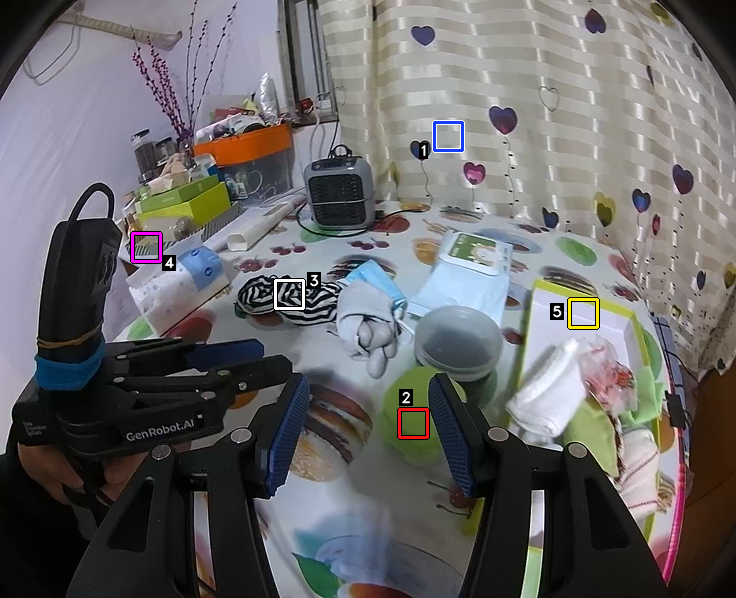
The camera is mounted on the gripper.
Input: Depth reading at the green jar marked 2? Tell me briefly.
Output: 0.156 m from the camera.
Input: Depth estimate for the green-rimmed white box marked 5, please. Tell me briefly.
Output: Somewhere near 0.275 m.
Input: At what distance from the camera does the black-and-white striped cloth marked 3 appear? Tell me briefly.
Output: The black-and-white striped cloth marked 3 sits about 0.313 m away.
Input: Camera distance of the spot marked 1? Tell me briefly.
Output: Its depth is about 0.500 m.
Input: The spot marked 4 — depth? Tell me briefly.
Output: It's roughly 0.558 m from the lens.
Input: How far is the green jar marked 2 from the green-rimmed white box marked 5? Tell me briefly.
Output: It's about 0.276 m.
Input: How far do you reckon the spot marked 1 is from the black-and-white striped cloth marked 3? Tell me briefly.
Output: ~0.472 m
